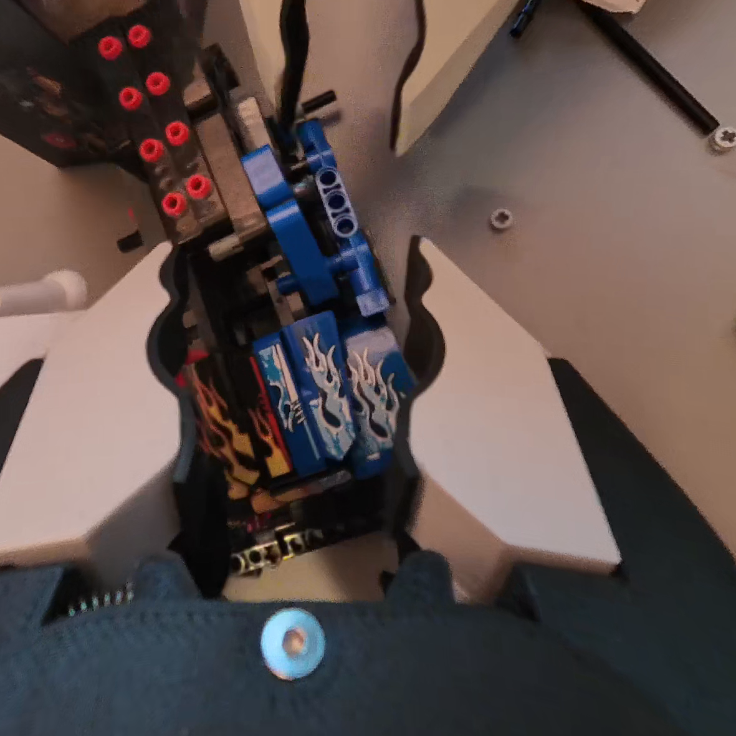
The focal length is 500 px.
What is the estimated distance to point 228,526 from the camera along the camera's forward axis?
0.17 metres

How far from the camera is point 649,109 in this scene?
0.19 metres

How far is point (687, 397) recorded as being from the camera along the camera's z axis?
18.6 centimetres

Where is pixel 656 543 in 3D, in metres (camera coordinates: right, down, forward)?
(0.034, 0.020, 0.071)

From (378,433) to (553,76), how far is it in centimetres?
15.4

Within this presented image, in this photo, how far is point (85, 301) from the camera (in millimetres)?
208

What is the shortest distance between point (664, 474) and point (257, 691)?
0.06m

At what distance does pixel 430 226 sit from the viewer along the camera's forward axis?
7.65 inches

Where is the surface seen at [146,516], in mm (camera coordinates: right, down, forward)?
(-31, 19, 67)

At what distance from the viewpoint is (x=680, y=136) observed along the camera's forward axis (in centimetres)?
18.5

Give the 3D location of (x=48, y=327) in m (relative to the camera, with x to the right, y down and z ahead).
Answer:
(-0.147, -0.019, 0.209)

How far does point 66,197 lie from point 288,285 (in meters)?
0.15

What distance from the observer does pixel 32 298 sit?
0.578ft

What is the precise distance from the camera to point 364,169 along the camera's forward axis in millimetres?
197

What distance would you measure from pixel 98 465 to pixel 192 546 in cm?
11.2

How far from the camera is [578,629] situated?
0.06 m
